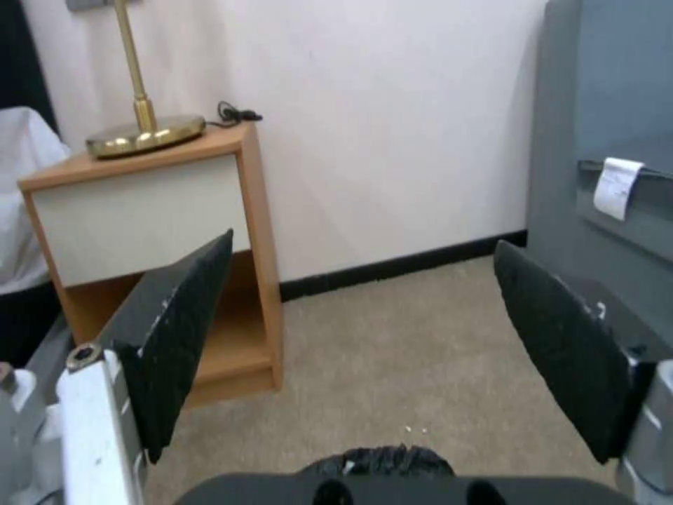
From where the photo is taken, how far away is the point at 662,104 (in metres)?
0.862

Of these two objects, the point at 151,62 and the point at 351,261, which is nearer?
the point at 151,62

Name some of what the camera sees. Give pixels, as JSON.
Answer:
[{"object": "black bag", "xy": [382, 459]}]

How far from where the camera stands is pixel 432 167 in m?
1.040

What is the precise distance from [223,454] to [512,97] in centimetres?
105.5

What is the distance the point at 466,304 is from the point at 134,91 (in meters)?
0.905

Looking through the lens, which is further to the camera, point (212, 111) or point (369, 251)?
point (369, 251)

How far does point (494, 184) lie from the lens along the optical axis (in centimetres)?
108.1

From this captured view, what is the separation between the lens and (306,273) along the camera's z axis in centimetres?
107.4

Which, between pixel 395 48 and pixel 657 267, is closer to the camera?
pixel 657 267

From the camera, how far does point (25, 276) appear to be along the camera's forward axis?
2.132 ft

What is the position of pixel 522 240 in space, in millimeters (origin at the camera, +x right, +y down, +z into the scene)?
(631, -24, 1136)

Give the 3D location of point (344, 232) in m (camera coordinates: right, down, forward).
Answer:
(0.031, -0.042, 1.056)

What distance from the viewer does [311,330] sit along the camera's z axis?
0.956 metres

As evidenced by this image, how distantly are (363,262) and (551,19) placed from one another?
0.722 meters

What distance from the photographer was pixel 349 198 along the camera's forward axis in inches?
40.61

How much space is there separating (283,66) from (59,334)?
699 mm

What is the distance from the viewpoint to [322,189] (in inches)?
39.95
